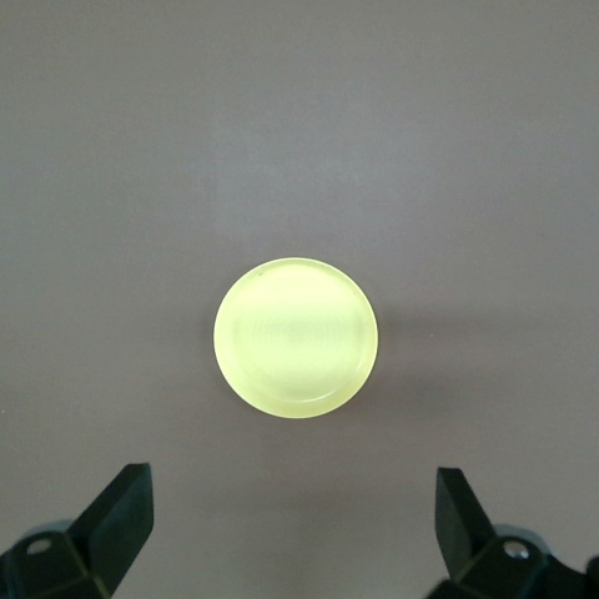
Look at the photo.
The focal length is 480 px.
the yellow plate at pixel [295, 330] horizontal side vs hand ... Left.
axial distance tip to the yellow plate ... 39.6 centimeters.
